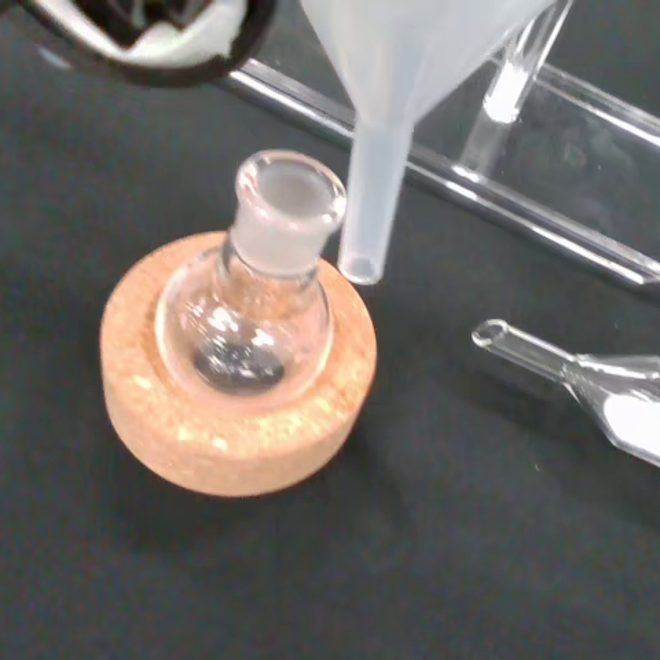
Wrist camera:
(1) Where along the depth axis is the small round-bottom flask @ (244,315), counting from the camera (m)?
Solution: It's roughly 0.222 m from the lens.
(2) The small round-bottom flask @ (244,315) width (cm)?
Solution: About 4.1 cm, judging by the image.
